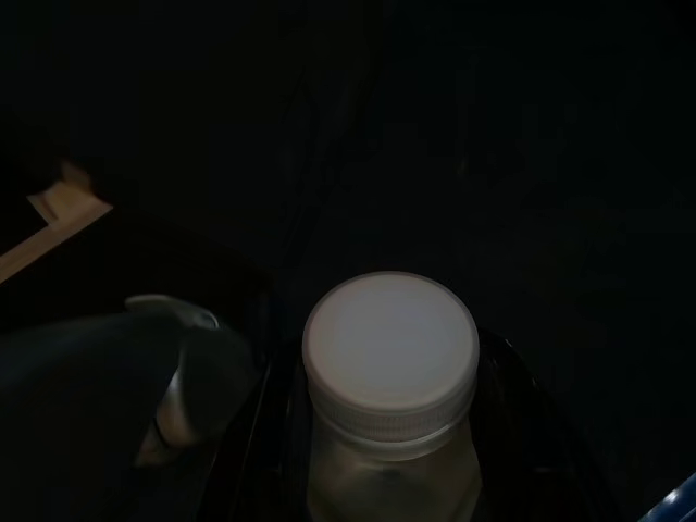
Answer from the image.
**Question:** Estimate depth: the spot at column 321, row 159. A rough figure will do.
**Answer:** Approximately 59cm

**Question:** At which pixel can you see a white-capped bottle, and how far away, in centimetres?
**Answer:** column 389, row 360, 8cm

